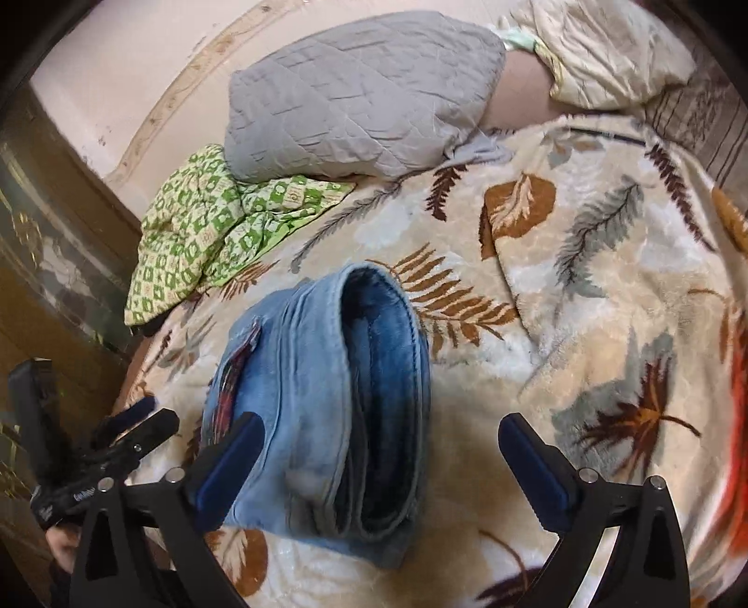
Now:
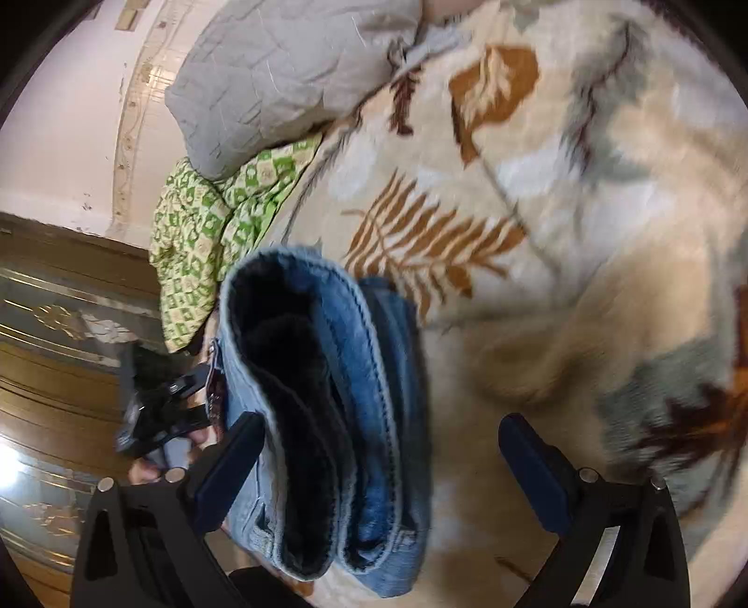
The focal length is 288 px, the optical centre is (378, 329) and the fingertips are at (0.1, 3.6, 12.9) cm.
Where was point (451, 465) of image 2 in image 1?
[444, 457]
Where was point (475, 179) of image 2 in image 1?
[488, 271]
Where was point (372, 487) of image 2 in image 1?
[386, 471]
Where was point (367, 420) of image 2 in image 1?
[390, 415]
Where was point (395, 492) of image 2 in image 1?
[414, 475]
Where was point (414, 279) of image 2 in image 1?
[432, 326]
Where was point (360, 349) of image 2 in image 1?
[403, 358]
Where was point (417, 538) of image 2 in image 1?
[418, 515]
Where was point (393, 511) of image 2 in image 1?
[409, 491]
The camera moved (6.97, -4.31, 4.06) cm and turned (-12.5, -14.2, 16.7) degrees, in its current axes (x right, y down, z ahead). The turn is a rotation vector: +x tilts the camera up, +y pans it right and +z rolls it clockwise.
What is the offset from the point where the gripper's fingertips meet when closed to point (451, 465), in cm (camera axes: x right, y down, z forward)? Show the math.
In image 1: (444, 457)
Lens distortion: large, but it mostly cancels out here
With the camera's turn undone = (444, 457) rotated by (12.5, 14.2, -16.7) degrees = (545, 362)
Disparity in y = 362 − 465 = -103 px
Pixels from centre = 362 − 329 = 33 px
Depth = (focal length × move down − pixels from centre × move ahead) / disparity = (288 × (-4.31) − 33 × 4.06) / (-103) = (-1241.28 − 133.98) / (-103) = -1375.26 / (-103) = 13.4 cm
Right of the camera ≈ 3.7 cm
Down from the camera ≈ 7.1 cm
Offset = (right, down, depth) − fingertips = (3.7, 7.1, 13.4) − (0.1, 3.6, 12.9) = (3.6, 3.5, 0.5) cm
If I closed now, would that point be between the fingertips? no
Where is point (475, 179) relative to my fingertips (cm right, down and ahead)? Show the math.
In image 1: (488, 271)
Lens distortion: large, but it mostly cancels out here
With the camera's turn undone = (488, 271) rotated by (12.5, 14.2, -16.7) degrees = (557, 139)
Disparity in x = 557 − 475 = 82 px
Pixels from centre = 557 − 378 = 179 px
Depth = (focal length × move right − pixels from centre × move ahead) / disparity = (288 × 6.97 − 179 × 4.06) / 82 = (2007.36 − 726.74) / 82 = 1280.62 / 82 = 15.6 cm
Right of the camera ≈ 6.1 cm
Down from the camera ≈ -9.4 cm
Offset = (right, down, depth) − fingertips = (6.1, -9.4, 15.6) − (0.1, 3.6, 12.9) = (6.0, -13.0, 2.7) cm
If I closed now, would that point be between the fingertips? no
